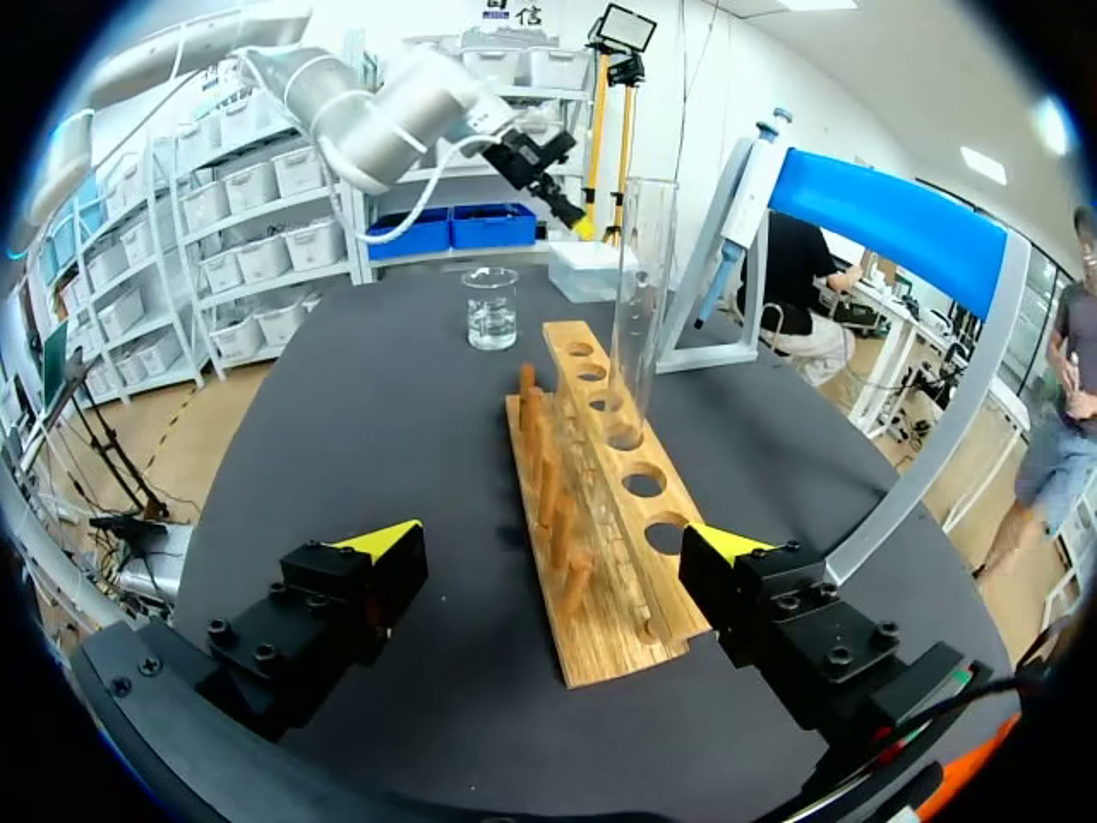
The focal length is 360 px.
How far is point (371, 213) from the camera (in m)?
1.685
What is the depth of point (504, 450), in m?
0.290
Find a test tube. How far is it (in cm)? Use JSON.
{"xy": [648, 198], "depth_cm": 11.0}
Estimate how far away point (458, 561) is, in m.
0.208
